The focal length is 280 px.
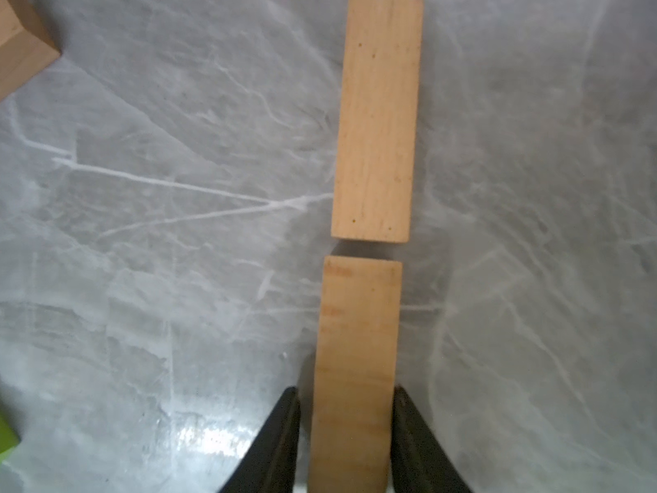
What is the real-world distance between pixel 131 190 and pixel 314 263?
7.4cm

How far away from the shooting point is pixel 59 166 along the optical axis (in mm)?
111

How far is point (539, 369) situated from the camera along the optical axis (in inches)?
3.71

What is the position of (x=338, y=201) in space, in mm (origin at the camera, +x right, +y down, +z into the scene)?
(4, -13, 89)

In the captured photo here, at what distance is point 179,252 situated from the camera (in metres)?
0.106

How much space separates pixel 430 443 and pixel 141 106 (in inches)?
5.60

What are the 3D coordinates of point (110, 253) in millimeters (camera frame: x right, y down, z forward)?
(-81, 2, 108)

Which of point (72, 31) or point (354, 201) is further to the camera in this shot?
point (72, 31)

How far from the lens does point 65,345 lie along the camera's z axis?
0.108 metres

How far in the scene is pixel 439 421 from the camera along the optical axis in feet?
0.316

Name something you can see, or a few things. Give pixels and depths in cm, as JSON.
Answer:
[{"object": "plain plank", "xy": [354, 341], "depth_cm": 8.4}, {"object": "worktop", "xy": [120, 256], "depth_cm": 10.7}]

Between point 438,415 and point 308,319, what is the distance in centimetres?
5.6

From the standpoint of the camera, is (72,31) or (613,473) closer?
(613,473)

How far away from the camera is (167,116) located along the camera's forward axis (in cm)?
10.8

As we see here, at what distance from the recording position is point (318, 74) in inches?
4.11

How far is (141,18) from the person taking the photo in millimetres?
110

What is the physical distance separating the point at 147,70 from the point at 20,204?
0.223 ft
